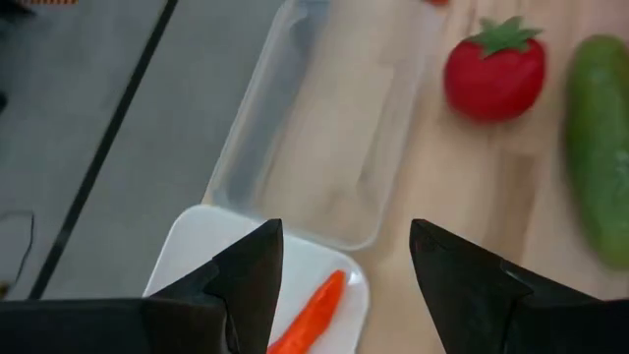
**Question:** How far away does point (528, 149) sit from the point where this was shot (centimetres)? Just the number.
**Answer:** 25

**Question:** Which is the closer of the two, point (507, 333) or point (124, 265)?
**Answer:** point (507, 333)

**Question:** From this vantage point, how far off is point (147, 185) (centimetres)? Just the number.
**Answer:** 139

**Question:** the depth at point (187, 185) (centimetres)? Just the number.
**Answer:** 133

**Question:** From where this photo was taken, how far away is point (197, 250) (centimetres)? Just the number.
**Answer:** 23

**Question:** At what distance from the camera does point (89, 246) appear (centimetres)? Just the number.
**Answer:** 138

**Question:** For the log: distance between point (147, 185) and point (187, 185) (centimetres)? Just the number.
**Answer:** 20

